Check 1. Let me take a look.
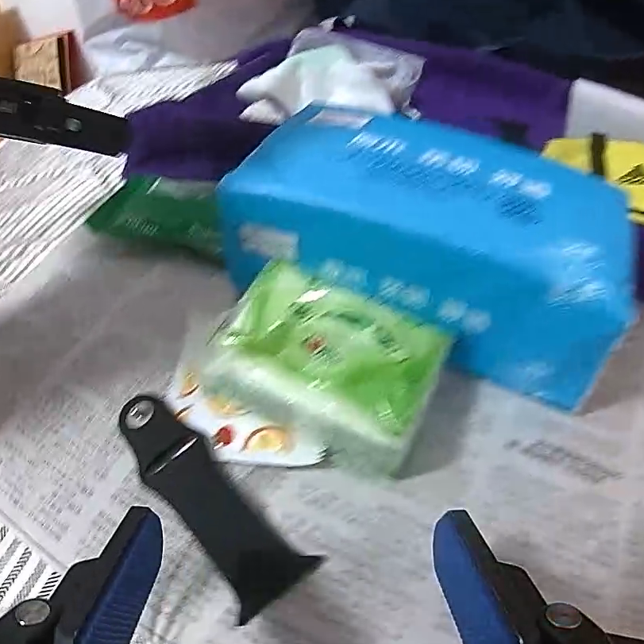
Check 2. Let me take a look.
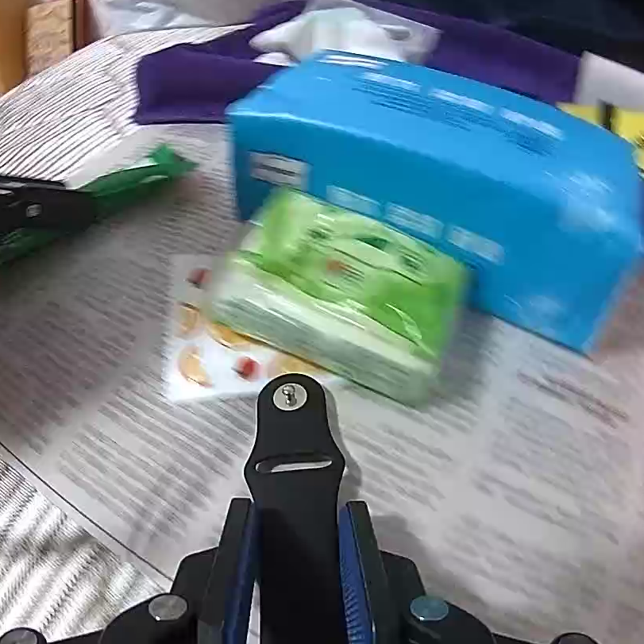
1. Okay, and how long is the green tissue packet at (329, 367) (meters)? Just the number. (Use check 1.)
0.074
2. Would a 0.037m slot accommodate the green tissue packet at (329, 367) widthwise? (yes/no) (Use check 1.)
no
